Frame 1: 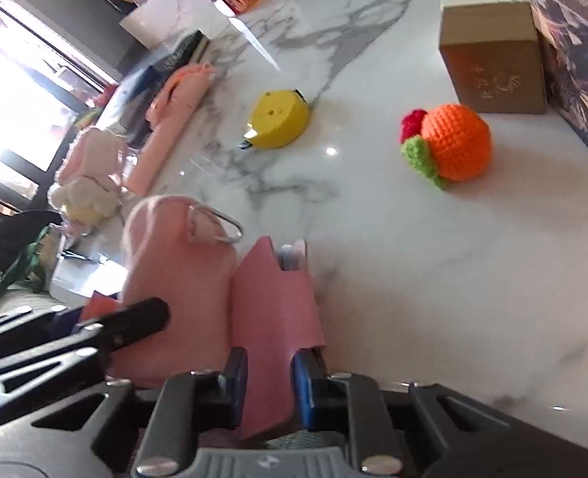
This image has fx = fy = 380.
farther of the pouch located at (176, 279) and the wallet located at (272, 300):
pouch
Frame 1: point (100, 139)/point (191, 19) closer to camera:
point (100, 139)
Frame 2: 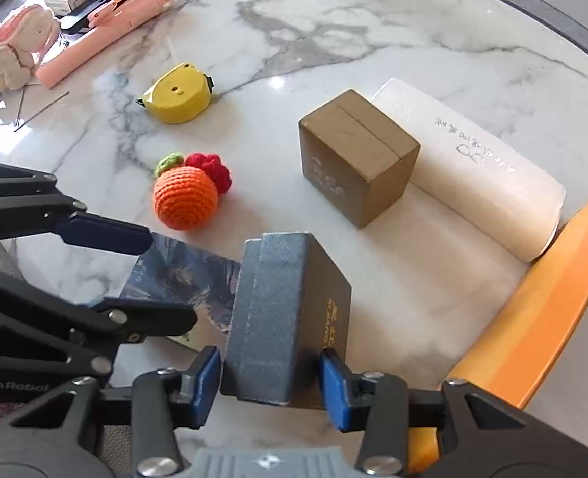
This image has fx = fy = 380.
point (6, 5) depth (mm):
1430
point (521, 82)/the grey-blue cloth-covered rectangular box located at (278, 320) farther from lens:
point (521, 82)
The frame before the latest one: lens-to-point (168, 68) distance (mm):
491
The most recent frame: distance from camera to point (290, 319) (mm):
133
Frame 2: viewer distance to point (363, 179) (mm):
198
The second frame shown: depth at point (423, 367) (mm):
210
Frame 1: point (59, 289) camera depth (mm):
447
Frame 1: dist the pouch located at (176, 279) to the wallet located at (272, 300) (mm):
62
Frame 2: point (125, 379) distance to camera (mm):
215
